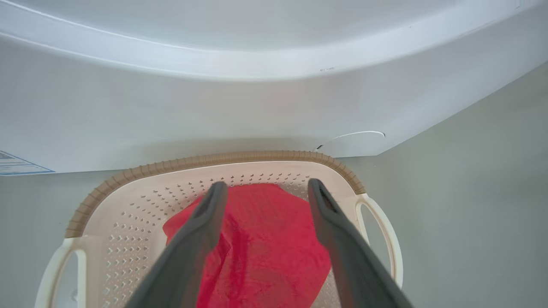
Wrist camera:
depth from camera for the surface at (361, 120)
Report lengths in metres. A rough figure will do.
approx. 0.27 m

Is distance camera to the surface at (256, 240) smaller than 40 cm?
yes

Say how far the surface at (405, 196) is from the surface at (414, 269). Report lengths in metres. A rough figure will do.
approx. 0.13 m

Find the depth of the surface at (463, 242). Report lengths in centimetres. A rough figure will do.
approx. 41 cm

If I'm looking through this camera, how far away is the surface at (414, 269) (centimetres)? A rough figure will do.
approx. 37 cm

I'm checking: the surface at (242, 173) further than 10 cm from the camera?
yes

